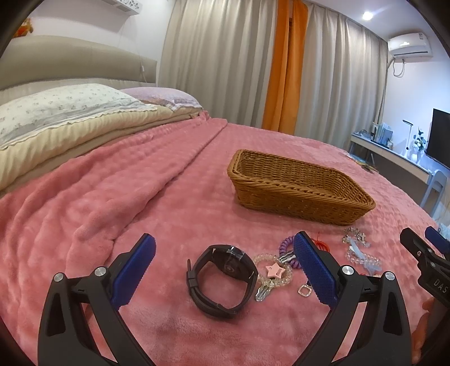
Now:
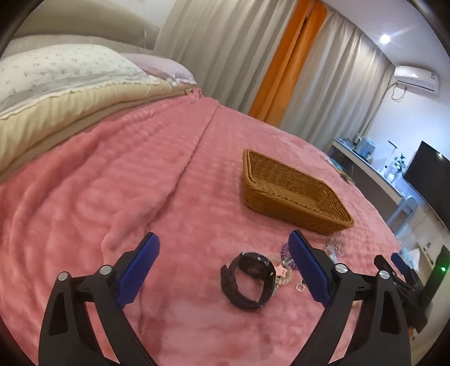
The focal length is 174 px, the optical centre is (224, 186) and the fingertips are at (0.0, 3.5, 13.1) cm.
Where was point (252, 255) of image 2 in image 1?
[224, 248]
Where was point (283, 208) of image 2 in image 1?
[281, 199]
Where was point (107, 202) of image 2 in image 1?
[91, 207]
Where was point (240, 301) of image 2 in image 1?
[204, 306]
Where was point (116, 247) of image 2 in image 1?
[86, 239]
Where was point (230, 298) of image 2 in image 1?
[195, 301]
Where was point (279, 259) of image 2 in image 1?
[275, 257]
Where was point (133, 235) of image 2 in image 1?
[105, 231]
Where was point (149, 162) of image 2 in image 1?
[140, 175]
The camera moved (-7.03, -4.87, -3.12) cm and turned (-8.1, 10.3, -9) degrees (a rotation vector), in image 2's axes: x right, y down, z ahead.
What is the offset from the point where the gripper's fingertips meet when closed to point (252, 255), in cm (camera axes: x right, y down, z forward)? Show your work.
In image 1: (224, 248)
Lens distortion: small
Corrected for the turn = (224, 248) rotated by (8.1, -10.3, 9) degrees = (185, 219)
Shift in x = 185 − 252 = -67 px
Pixels from centre = 185 − 224 = -39 px
Depth = (focal length × move right − pixels from centre × move ahead) / shift = (174 × (-7.03) − (-39) × (-3.12)) / (-67) = (-1223.22 − 121.68) / (-67) = -1344.9 / (-67) = 20.1 cm
Right of the camera ≈ 3.4 cm
Down from the camera ≈ 8.5 cm
Offset = (right, down, depth) − fingertips = (3.4, 8.5, 20.1) − (0.0, 3.5, 13.1) = (3.4, 5.0, 7.0) cm
Between the fingers? no
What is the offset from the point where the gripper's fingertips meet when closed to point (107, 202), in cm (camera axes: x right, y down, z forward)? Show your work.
In image 1: (91, 207)
Lens distortion: too large to triangulate
Depth by eye ≈ 18.7 cm
Right of the camera ≈ -15.3 cm
Down from the camera ≈ 2.1 cm
Offset = (right, down, depth) − fingertips = (-15.3, 2.1, 18.7) − (0.0, 3.5, 13.1) = (-15.3, -1.4, 5.6) cm
Between the fingers? no
